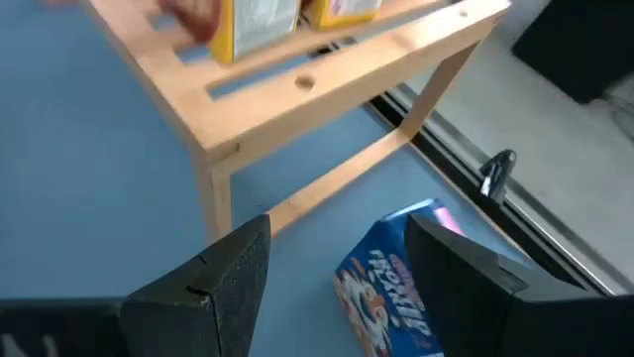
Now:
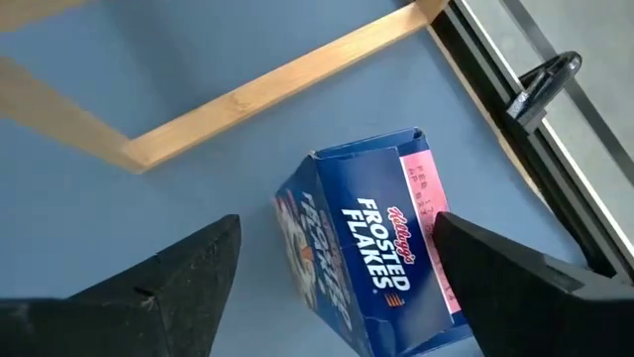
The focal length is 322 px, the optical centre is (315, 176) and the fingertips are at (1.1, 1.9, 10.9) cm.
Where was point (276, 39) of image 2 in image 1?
[308, 161]
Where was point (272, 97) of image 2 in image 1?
[319, 198]
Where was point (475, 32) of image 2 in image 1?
[443, 143]
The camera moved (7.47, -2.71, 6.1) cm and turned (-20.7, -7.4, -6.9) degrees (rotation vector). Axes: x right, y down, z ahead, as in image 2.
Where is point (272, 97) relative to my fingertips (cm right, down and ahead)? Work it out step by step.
Match in image 1: (319, 198)
Lens distortion: small
Corrected for the turn = (319, 198) rotated by (20.7, 7.4, 6.9) degrees = (367, 82)
Shift in x = 367 - 272 = 95 px
Pixels from centre = 367 - 315 = 52 px
Depth = (focal length * move right - pixels from centre * move ahead) / shift = (322 * 7.47 - 52 * 6.1) / 95 = (2405.34 - 317.2) / 95 = 2088.14 / 95 = 22.0 cm
Right of the camera = (x - centre x) * depth / focal length = (272 - 315) * 22.0 / 322 = -2.9 cm
Down from the camera = (y - centre y) * depth / focal length = (97 - 176) * 22.0 / 322 = -5.4 cm
From the fingertips = (right, down, depth) - fingertips = (-2.9, -5.4, 22.0) - (1.1, 1.9, 10.9) = (-4.0, -7.3, 11.1) cm
Between the fingers? no
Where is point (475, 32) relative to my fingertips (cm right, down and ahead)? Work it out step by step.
Match in image 1: (443, 143)
Lens distortion: small
Corrected for the turn = (443, 143) rotated by (20.7, 7.4, 6.9) degrees = (523, 31)
Shift in x = 523 - 475 = 48 px
Pixels from centre = 523 - 315 = 208 px
Depth = (focal length * move right - pixels from centre * move ahead) / shift = (322 * 7.47 - 208 * 6.1) / 48 = (2405.34 - 1268.8) / 48 = 1136.54 / 48 = 23.7 cm
Right of the camera ~ 11.8 cm
Down from the camera ~ -10.8 cm
From the fingertips = (right, down, depth) - fingertips = (11.8, -10.8, 23.7) - (1.1, 1.9, 10.9) = (10.7, -12.7, 12.8) cm
Between the fingers? no
